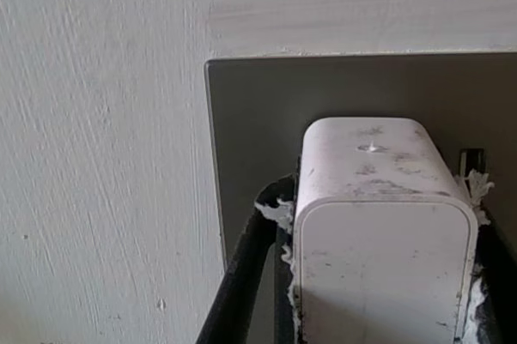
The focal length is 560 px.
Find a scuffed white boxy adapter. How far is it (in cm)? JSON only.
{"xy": [385, 228], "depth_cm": 9.7}
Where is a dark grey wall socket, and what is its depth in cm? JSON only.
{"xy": [500, 104], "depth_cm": 13.7}
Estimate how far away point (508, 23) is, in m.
0.138
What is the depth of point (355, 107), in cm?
13.9
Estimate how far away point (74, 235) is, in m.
0.163
